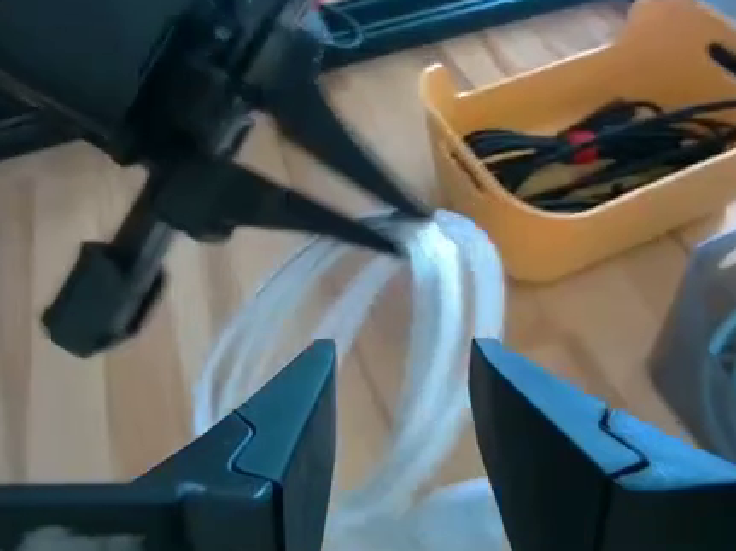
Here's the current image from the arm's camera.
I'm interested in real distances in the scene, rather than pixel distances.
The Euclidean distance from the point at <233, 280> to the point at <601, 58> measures 29.8 cm.
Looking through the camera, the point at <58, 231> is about 39.0 cm away.
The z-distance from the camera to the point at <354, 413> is 29.6 cm.
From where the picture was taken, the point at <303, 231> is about 18.8 cm away.
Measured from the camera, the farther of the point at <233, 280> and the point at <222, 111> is the point at <233, 280>.
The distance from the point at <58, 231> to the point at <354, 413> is 25.4 cm.
